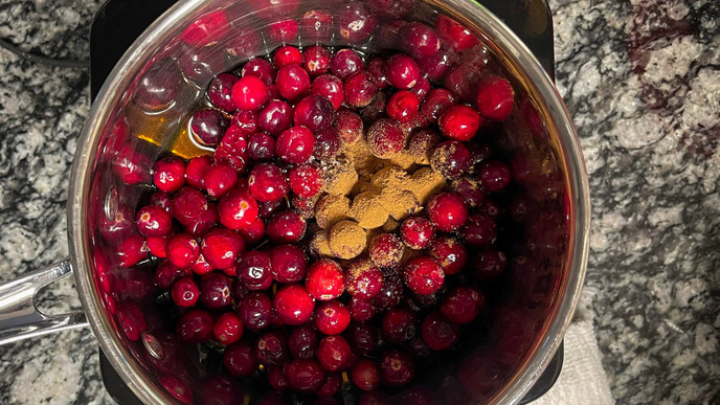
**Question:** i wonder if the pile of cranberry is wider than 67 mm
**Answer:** yes

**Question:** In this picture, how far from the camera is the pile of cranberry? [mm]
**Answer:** 286

